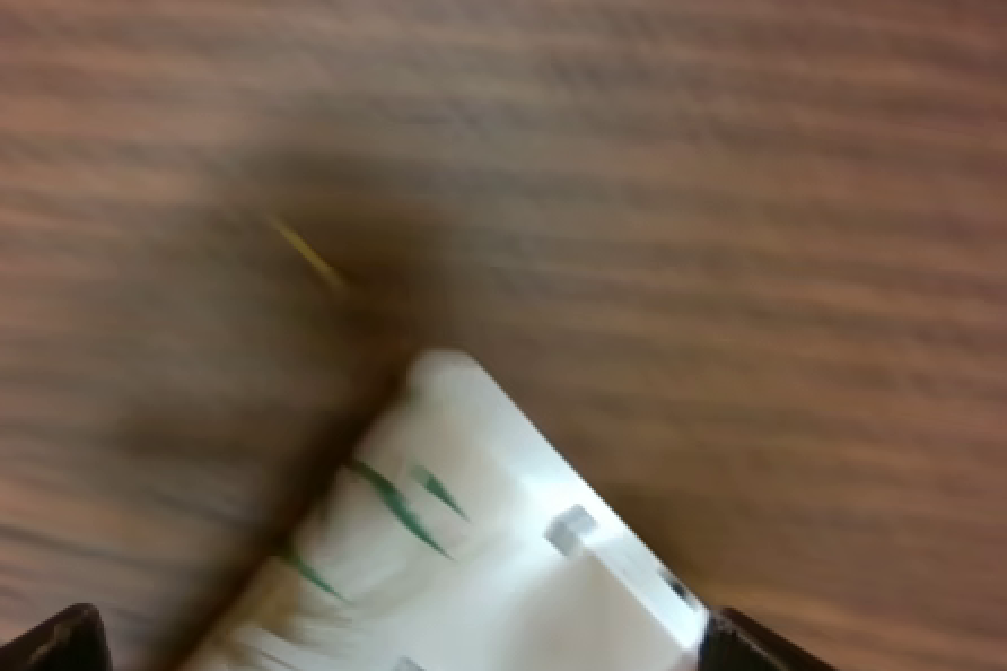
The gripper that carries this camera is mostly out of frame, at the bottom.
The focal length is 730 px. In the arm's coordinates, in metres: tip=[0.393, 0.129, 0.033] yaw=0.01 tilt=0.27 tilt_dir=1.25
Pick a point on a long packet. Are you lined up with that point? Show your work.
Long packet: at (463, 629)
Going straight down, the gripper lands at: (382, 541)
Offset right in the image ≈ 0.015 m
Offset up in the image ≈ -0.017 m
Image right, in the arm's axes = (cos(yaw), sin(yaw)) = (cos(0.01), sin(0.01)) = (1.000, 0.010)
Image up, in the arm's axes = (-sin(yaw), cos(yaw)) = (-0.010, 1.000)
Move = offset right × image right + offset up × image up = 0.015 × (1.000, 0.010) + (-0.017) × (-0.010, 1.000) = (0.015, -0.017) m
Target = tip + move = (0.393, 0.129) + (0.015, -0.017) = (0.408, 0.112) m
Length of the move = √(0.015² + (-0.017)²) = 0.023 m
Lined up (within 0.02 m)? 0.023 ≥ 0.02, so no
